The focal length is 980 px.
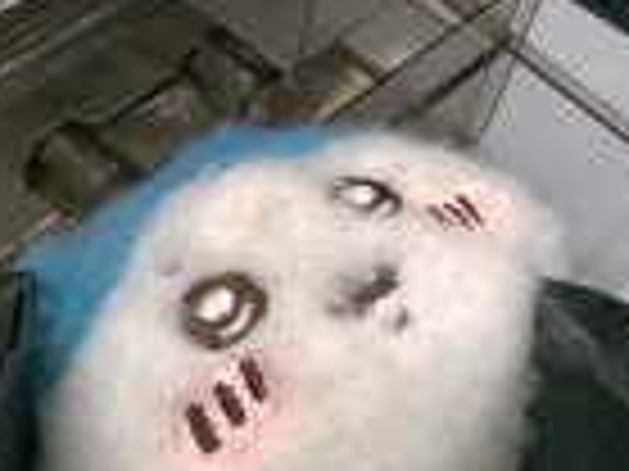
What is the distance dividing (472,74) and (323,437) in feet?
0.533

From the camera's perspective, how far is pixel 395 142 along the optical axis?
0.307ft

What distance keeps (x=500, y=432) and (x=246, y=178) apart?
3.1cm

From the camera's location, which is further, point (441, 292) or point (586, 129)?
point (586, 129)

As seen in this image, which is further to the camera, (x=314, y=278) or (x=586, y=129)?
(x=586, y=129)

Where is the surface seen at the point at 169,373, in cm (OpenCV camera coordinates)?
(-1.1, 1.1, 7.6)

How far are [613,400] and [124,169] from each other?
6.3 cm

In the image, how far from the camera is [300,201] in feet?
0.274

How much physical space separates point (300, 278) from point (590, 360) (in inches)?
1.01

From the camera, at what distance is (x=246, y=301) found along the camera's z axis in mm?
78

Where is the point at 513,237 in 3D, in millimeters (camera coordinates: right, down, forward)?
(18, 0, 91)

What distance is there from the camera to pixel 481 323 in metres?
0.082

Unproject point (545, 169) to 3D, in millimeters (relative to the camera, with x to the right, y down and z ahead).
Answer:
(56, -15, 253)

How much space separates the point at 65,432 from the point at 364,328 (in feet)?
0.084

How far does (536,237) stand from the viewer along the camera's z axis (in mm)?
94

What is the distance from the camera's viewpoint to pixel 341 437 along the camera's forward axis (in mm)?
74

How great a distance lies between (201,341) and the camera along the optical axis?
0.252 feet

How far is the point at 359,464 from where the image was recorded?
74mm

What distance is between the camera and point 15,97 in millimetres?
105
